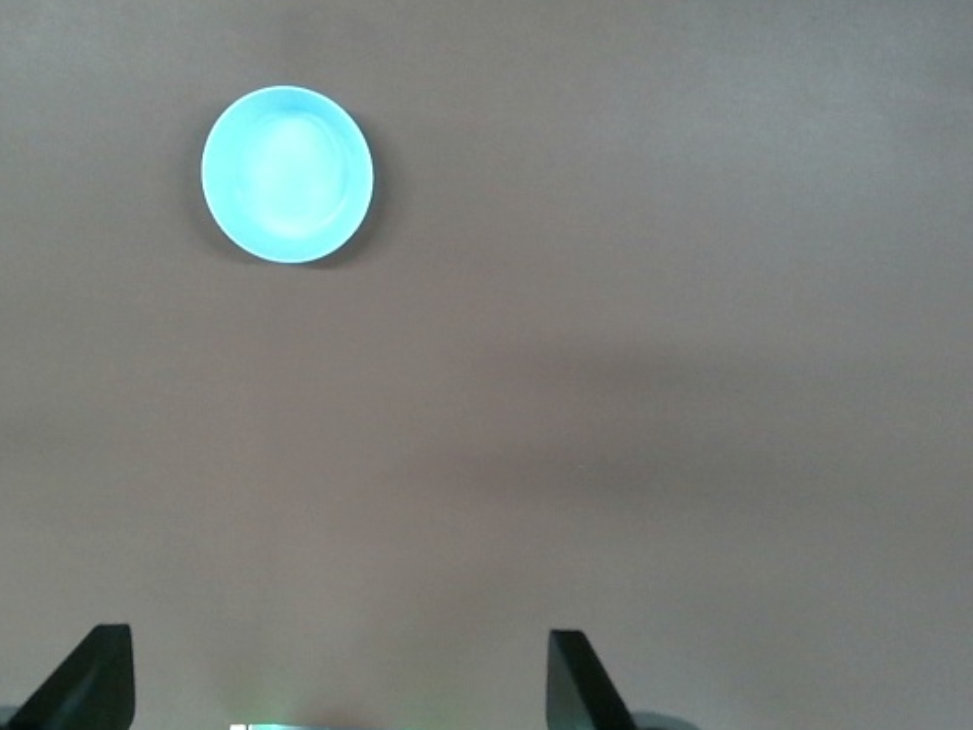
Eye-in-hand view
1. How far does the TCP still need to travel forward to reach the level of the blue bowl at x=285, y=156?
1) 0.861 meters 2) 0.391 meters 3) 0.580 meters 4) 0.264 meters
2
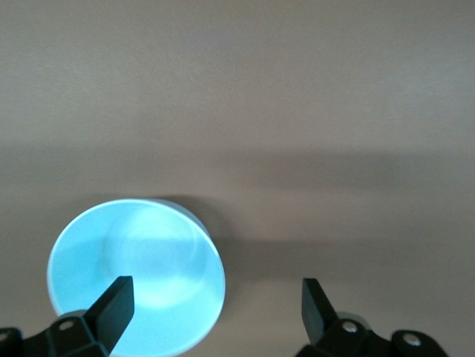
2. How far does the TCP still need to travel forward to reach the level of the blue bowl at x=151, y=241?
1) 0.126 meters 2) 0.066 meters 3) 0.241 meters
2
